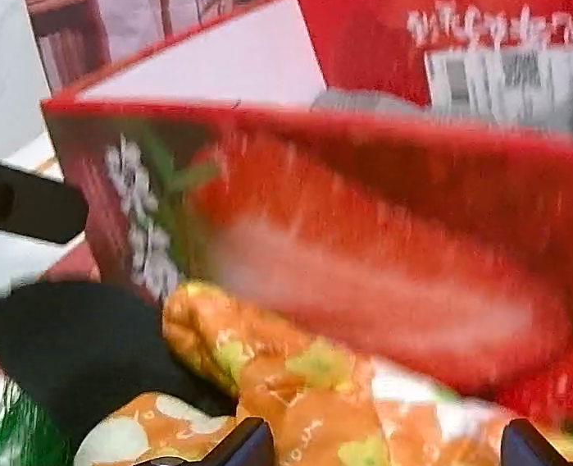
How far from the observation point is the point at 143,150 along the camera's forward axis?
24.6 centimetres

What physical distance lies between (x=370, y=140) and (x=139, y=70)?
190 mm

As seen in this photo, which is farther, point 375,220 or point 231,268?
point 231,268

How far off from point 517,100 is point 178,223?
0.236m

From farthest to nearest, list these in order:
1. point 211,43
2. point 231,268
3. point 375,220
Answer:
point 211,43, point 231,268, point 375,220

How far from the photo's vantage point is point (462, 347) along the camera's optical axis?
203mm

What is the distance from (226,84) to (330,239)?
7.72 inches

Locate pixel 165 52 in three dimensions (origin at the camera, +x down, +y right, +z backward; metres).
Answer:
(-0.103, -0.072, -0.338)

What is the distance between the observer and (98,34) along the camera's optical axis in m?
0.910

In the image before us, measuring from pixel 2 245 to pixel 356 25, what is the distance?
0.314 meters

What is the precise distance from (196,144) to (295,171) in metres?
0.044

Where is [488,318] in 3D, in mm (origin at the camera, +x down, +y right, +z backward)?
(28, 65, -190)

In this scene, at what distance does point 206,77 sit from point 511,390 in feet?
0.835

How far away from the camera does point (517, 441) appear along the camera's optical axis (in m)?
0.112

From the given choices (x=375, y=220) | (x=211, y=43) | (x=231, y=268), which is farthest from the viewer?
(x=211, y=43)

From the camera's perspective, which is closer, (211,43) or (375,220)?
(375,220)

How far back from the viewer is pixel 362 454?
13.0 centimetres

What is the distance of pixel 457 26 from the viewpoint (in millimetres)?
369

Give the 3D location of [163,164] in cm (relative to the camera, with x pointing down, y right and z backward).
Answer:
(-2.8, -5.0, -24.4)

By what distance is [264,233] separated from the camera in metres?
0.230

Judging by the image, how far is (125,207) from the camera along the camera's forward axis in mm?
277

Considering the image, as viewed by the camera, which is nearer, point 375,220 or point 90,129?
point 375,220

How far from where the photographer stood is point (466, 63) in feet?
1.236
